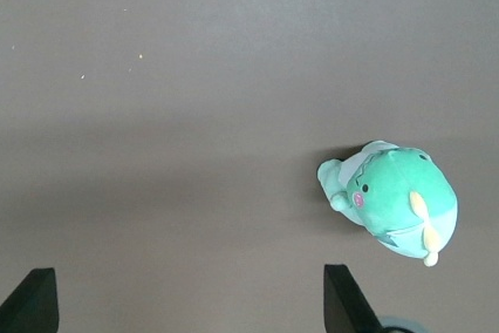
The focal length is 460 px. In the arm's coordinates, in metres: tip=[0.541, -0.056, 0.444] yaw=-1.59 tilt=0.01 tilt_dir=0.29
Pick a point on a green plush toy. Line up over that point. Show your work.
Green plush toy: pixel (388, 189)
Going straight down, the gripper lands at: (210, 120)
Error right in the picture ≈ 0.176 m
Error up in the picture ≈ -0.050 m
Picture right, in the arm's axes = (cos(yaw), sin(yaw)) = (cos(-1.59), sin(-1.59)) = (-0.019, -1.000)
Picture up, in the arm's axes = (-sin(yaw), cos(yaw)) = (1.000, -0.019)
Move = error right · picture right + error up · picture up = 0.176 · (-0.019, -1.000) + (-0.050) · (1.000, -0.019) = (-0.053, -0.175) m
Target = tip + move = (0.541, -0.056) + (-0.053, -0.175) = (0.488, -0.231) m
Length of the move = √((-0.053)² + (-0.175)²) = 0.183 m
Lined up already (within 0.02 m)? 0.183 ≥ 0.02, so no
